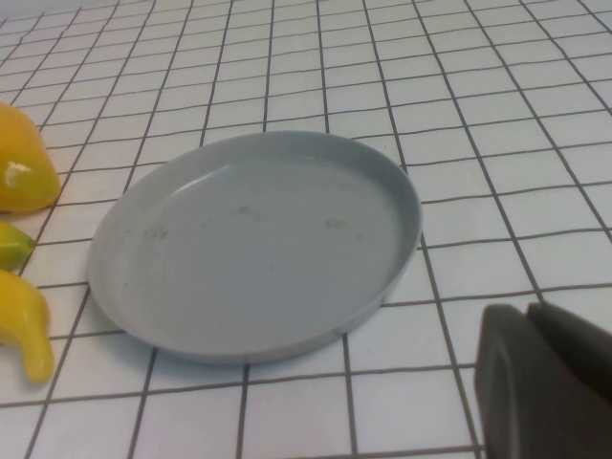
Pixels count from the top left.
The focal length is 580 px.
How far is the mango @ 19,163 from me, looking through this camera?
A) 0.409 m
B) 0.246 m
A
When you look at this photo, can you tell me which of the two, the grey plate @ 259,240 or the spot at 125,144, is positioned farther away from the camera that took it?
A) the grey plate @ 259,240
B) the spot at 125,144
B
Let me know the depth of the spot at 148,251.
A) 0.663 m
B) 0.373 m
C) 1.177 m
B
For the spot at 146,113 and the spot at 580,299, which is farther from the camera?
A) the spot at 580,299
B) the spot at 146,113
B
Distance of the spot at 319,192 from the lens?
A) 0.086 m
B) 0.040 m
C) 0.185 m
D) 0.396 m
D
Taking the spot at 412,127 as the closer one, how much farther is the spot at 110,73?
A) 0.082 m
B) 0.156 m
B
Give the 3D distance separating the grey plate @ 259,240 and the mango @ 19,163.
A) 0.058 m
B) 0.183 m
C) 0.125 m
D) 0.085 m
B
